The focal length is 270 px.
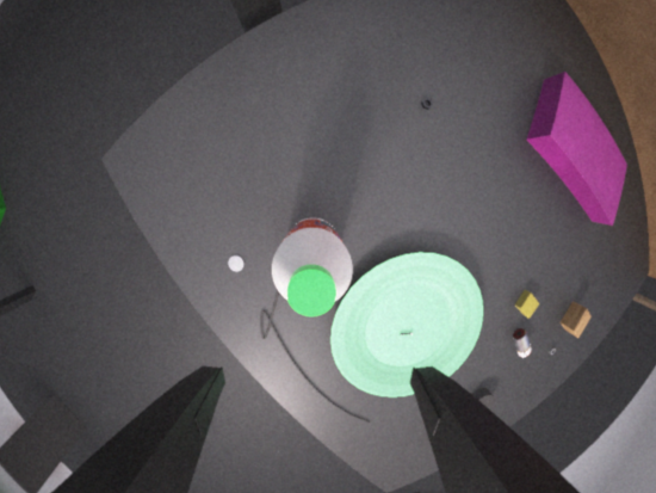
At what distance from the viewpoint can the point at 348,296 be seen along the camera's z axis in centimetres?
31.8

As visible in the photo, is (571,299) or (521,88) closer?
(521,88)

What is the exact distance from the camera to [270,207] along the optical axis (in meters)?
0.313

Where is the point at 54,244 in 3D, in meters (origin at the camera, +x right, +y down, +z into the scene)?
(-1.521, -0.041, 0.951)

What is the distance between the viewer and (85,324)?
1046mm

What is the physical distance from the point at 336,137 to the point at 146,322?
126.6 cm

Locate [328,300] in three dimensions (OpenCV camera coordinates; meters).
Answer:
(0.000, 0.032, 0.161)

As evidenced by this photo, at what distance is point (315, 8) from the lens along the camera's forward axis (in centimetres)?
26.4

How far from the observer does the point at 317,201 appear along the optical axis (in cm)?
31.4

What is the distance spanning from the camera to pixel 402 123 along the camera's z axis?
301mm

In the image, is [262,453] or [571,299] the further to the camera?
[262,453]

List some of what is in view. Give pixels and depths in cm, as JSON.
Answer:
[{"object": "coin", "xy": [236, 263], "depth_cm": 32.1}, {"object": "block", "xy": [526, 303], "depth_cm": 33.8}, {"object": "nut", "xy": [425, 105], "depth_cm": 29.1}, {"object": "bottle", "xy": [311, 279], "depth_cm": 15.9}, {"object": "cap", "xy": [484, 396], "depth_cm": 36.5}, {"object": "battery", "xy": [521, 341], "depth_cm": 34.4}]

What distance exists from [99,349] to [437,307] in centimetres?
171.1

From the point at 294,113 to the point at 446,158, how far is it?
196 millimetres

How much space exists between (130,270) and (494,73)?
1.405 m

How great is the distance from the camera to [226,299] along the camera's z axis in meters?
0.331

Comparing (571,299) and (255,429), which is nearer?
(571,299)

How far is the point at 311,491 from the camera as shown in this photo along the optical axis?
135.9 cm
